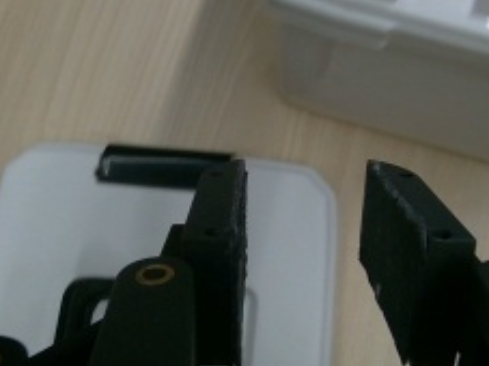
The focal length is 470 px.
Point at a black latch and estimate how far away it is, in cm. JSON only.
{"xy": [151, 166], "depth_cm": 24.0}
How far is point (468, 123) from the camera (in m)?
0.213
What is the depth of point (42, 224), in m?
0.236
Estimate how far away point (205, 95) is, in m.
0.278
